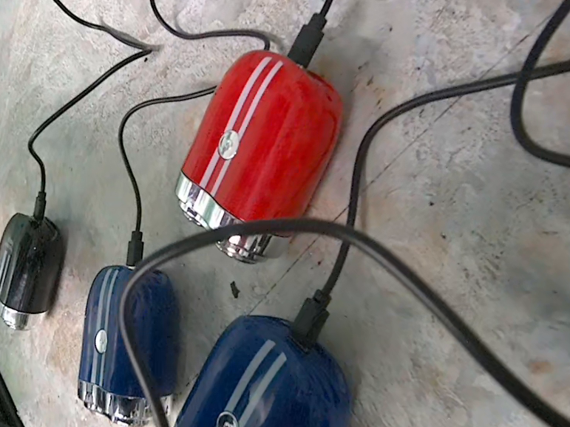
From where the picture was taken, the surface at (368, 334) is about 17.8 centimetres away.
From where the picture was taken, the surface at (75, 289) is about 30.3 centimetres away.
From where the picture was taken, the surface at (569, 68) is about 15.4 centimetres away.
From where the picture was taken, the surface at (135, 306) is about 22.3 centimetres away.
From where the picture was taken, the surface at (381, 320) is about 17.6 centimetres away.
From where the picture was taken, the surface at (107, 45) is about 30.5 centimetres away.
